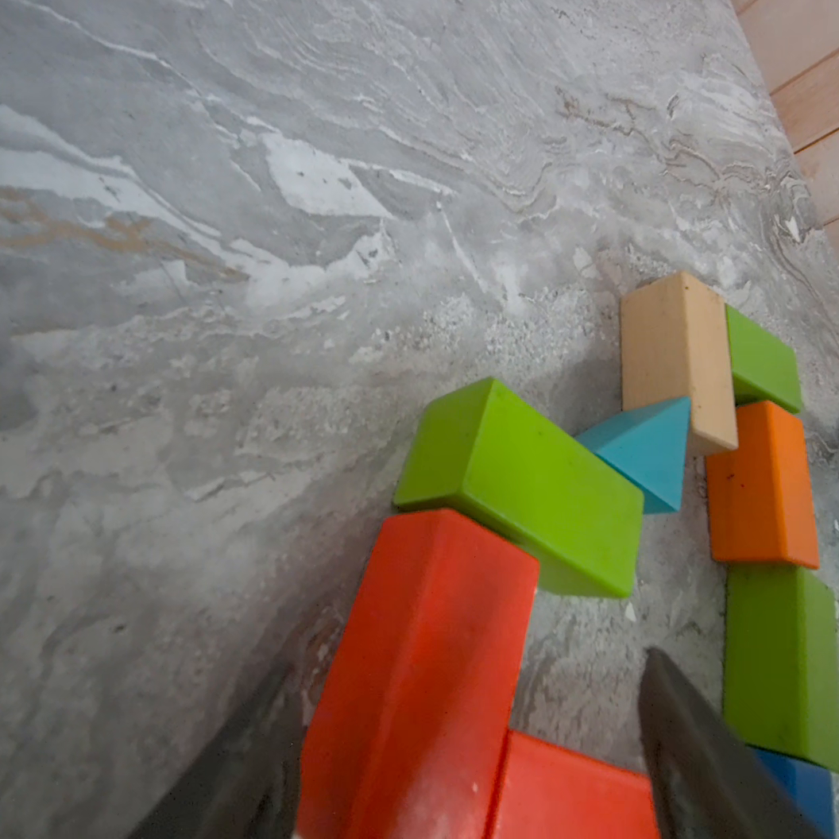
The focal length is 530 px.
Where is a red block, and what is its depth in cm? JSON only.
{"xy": [407, 728], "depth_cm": 9.7}
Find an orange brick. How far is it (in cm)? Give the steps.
Location: (763, 529)
Opposite edges: (708, 492), (809, 483)
Size in pixels = sqrt((809 - 708)^2 + (492 - 483)^2) = 101 px
True size: about 3.9 cm
Distance = focal length * true size / size in pixels = 530 * 3.9 / 101 = 20.5 cm
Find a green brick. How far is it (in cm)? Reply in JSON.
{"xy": [497, 466], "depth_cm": 12.1}
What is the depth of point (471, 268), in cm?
17.0
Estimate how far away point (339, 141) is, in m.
0.149
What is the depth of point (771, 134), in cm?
38.9
